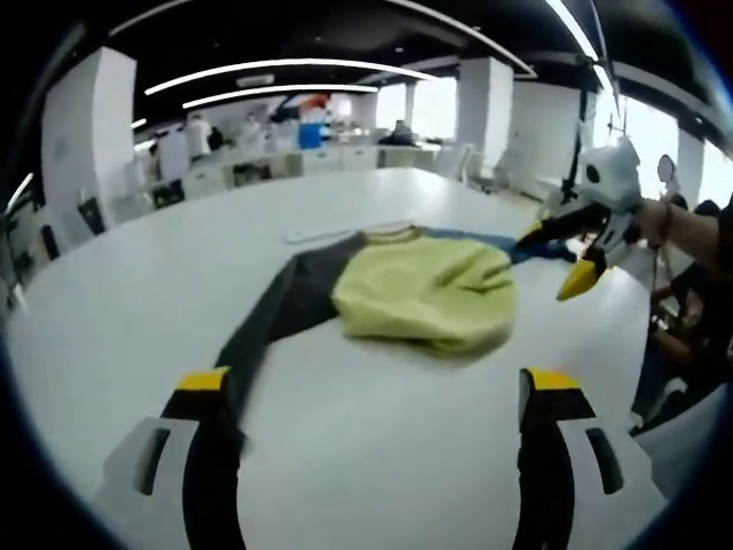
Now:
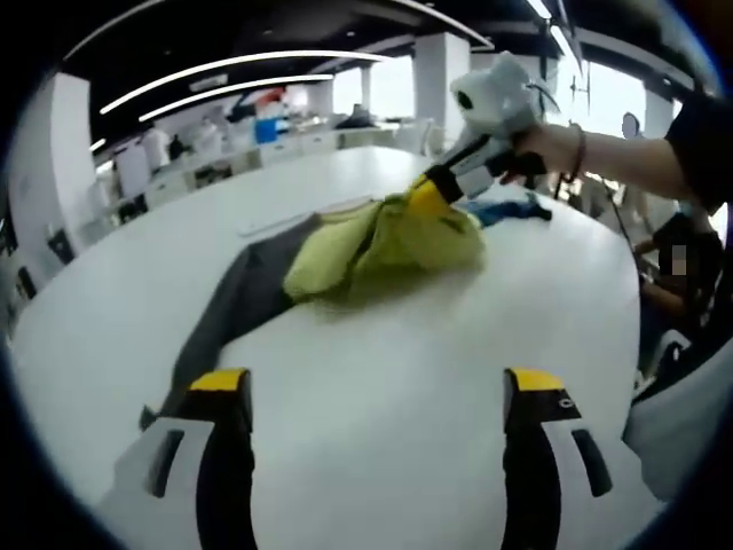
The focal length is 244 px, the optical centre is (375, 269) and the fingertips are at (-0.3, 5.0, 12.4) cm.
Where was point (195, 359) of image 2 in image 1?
[237, 357]
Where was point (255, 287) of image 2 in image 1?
[302, 295]
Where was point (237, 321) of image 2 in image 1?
[282, 325]
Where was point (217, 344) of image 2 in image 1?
[261, 344]
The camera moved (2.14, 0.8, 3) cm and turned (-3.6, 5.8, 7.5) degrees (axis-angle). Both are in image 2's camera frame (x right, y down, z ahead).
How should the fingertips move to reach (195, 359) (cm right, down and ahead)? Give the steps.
Match in image 1: (237, 357)
Lens distortion: too large to triangulate
Estimated depth ≈ 17.4 cm
Right of the camera ≈ -17.2 cm
Down from the camera ≈ 8.5 cm
Offset = (right, down, depth) - fingertips = (-17.2, 8.5, 17.4) - (-0.3, 5.0, 12.4) = (-16.9, 3.5, 5.0) cm
Between the fingers? no
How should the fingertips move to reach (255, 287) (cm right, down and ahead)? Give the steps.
Match in image 1: (302, 295)
Lens distortion: too large to triangulate
Estimated depth ≈ 26.5 cm
Right of the camera ≈ -14.2 cm
Down from the camera ≈ 2.0 cm
Offset = (right, down, depth) - fingertips = (-14.2, 2.0, 26.5) - (-0.3, 5.0, 12.4) = (-13.9, -3.0, 14.1) cm
Between the fingers? no
